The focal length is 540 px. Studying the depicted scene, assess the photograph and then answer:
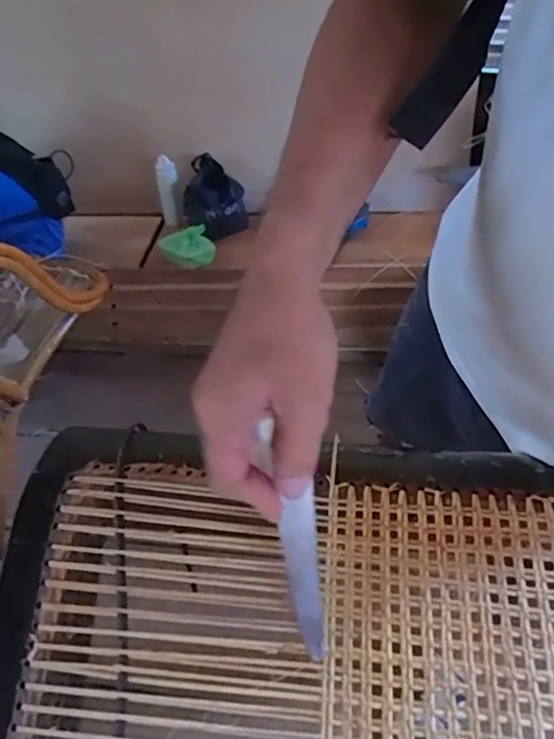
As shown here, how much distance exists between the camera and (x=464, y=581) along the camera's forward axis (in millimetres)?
373

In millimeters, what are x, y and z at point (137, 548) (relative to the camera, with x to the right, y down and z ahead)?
(-102, 130, 394)

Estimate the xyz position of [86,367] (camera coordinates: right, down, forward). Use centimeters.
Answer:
(-61.6, -0.8, 172.3)

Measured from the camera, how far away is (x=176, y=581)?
384 millimetres

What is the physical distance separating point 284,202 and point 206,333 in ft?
4.88

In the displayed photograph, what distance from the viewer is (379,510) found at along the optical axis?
1.301ft

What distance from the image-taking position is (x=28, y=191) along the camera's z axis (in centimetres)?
155.3

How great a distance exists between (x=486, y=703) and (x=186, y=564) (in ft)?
0.69

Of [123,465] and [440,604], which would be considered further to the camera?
[123,465]

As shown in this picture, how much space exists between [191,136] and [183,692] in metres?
1.52

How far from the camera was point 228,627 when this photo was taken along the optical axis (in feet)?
1.22

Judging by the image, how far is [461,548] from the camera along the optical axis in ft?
1.25

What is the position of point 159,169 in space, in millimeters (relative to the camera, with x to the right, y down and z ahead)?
(-372, -634, 1675)

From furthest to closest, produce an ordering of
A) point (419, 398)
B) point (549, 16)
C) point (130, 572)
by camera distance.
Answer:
point (419, 398) → point (130, 572) → point (549, 16)

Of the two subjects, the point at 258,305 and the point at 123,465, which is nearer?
the point at 258,305

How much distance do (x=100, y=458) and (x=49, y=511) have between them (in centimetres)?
5.4

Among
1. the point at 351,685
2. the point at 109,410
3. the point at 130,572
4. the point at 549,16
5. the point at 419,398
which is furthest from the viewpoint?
the point at 109,410

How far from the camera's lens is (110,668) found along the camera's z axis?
0.37 m

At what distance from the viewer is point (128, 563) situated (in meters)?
0.39

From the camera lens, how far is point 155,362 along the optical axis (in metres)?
1.77

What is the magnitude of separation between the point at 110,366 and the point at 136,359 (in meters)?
0.09

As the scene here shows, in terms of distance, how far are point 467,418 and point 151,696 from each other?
439 millimetres

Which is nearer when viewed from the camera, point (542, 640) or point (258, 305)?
point (258, 305)
